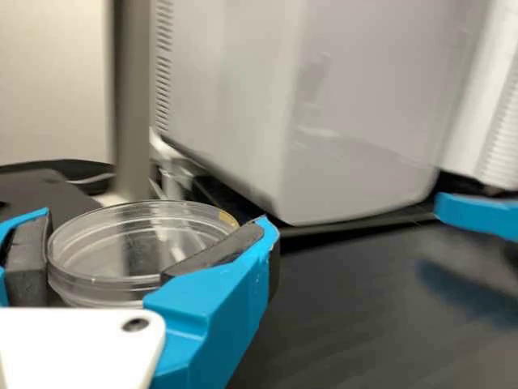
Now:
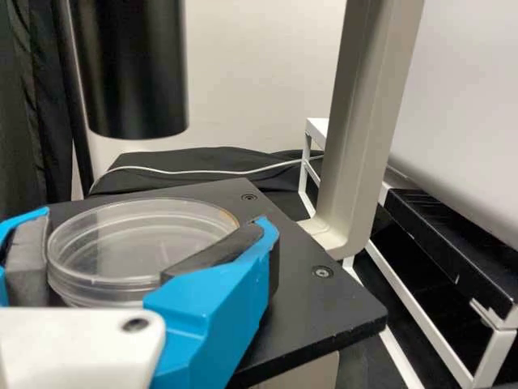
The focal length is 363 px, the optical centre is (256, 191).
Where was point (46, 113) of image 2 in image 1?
out of view
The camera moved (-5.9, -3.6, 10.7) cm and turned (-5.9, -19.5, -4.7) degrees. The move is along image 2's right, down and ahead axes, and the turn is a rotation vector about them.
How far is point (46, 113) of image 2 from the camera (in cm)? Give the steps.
Match in image 1: out of view, so can't triangulate
Estimated depth ≈ 94.8 cm
